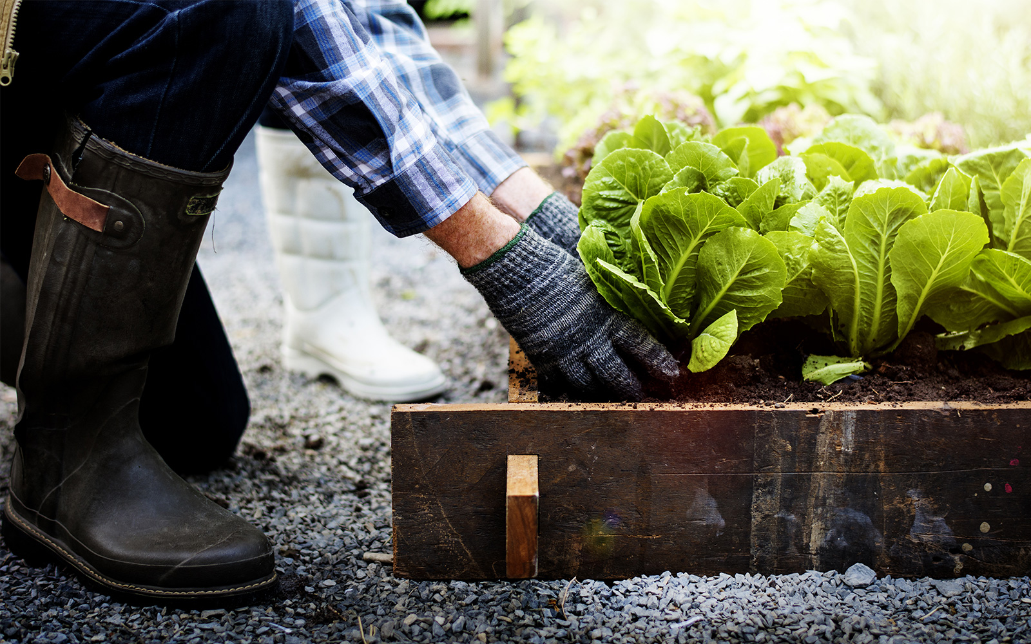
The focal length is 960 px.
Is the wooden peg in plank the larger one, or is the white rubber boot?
white rubber boot
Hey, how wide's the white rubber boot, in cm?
12.8
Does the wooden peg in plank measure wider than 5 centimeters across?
no
